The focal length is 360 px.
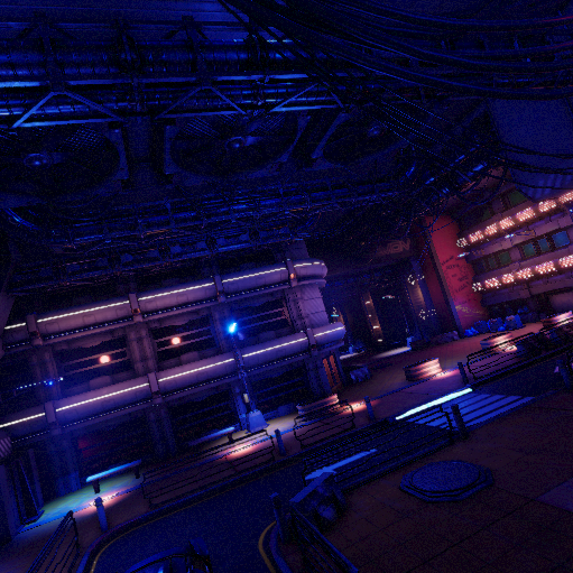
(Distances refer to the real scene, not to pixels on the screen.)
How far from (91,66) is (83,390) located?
17442 mm

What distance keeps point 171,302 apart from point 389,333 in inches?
1254

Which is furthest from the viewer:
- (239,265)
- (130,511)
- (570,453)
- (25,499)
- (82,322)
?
(239,265)

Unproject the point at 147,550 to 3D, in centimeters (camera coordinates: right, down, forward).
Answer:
(-397, 752, 962)

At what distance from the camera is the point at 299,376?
2324 centimetres

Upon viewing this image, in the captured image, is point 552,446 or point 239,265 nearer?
point 552,446

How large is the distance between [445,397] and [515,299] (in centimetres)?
2273

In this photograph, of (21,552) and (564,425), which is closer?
(564,425)

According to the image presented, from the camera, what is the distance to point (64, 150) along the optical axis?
11.1 metres

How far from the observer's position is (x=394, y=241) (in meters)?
37.8

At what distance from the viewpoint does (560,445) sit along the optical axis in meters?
9.23

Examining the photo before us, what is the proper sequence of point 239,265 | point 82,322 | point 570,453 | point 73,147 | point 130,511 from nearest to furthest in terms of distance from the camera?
point 570,453 < point 73,147 < point 130,511 < point 82,322 < point 239,265

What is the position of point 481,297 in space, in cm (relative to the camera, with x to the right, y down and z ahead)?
(1960, 125, 3728)

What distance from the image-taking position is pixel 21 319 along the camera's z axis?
17.9 meters

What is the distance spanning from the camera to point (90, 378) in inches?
757

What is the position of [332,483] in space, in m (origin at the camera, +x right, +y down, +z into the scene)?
(1.14, 4.99, 8.85)

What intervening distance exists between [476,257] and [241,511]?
3438 centimetres

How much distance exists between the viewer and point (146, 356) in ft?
65.9

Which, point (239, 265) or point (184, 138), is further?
point (239, 265)

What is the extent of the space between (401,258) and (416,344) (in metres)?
8.89

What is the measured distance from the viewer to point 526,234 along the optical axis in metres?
30.8

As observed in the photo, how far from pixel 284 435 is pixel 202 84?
1528cm

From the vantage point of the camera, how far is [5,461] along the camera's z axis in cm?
1476
